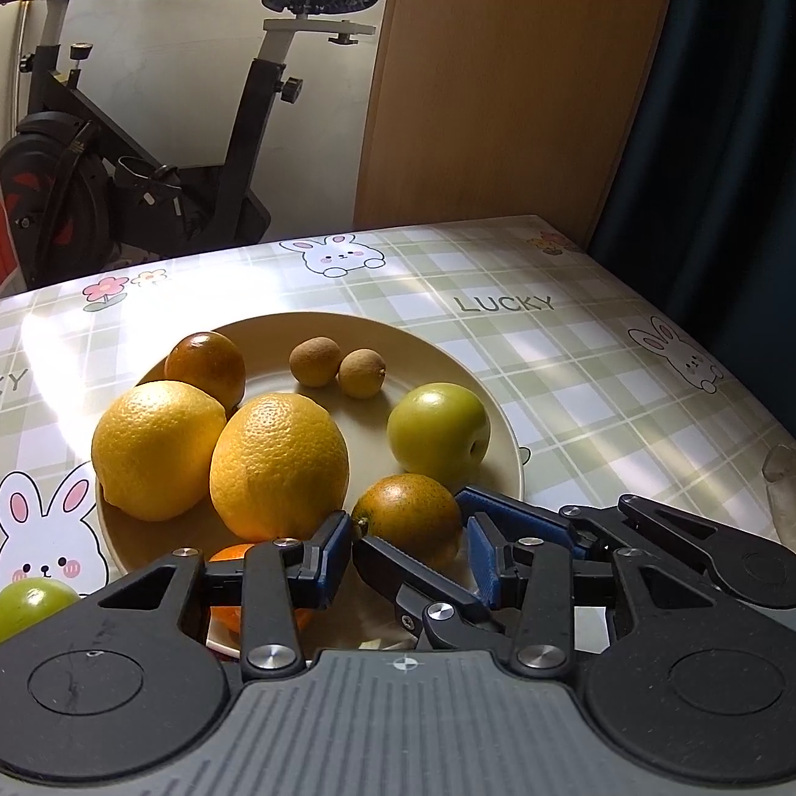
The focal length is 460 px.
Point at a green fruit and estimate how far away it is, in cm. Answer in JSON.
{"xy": [441, 424], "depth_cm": 19.4}
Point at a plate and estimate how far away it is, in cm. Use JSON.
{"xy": [359, 617], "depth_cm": 16.5}
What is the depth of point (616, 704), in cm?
4.8
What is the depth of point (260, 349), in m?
0.250
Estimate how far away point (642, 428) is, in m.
0.276
